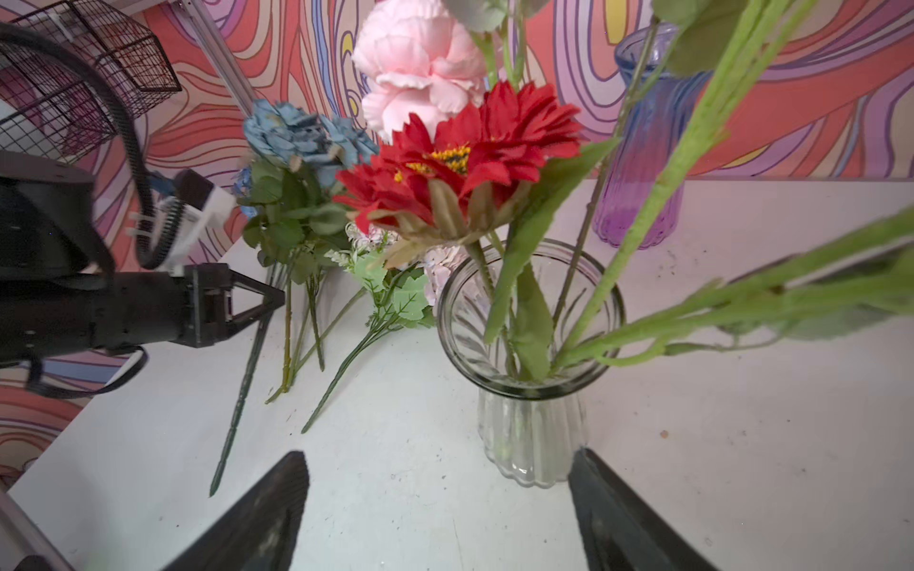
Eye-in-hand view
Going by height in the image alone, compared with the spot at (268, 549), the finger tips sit higher.
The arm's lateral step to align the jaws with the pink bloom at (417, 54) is 0.3 inches to the left.
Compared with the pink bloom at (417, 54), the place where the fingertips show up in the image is lower.
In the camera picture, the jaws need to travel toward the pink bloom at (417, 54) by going up.
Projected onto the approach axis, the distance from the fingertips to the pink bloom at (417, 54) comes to 4.1 inches.
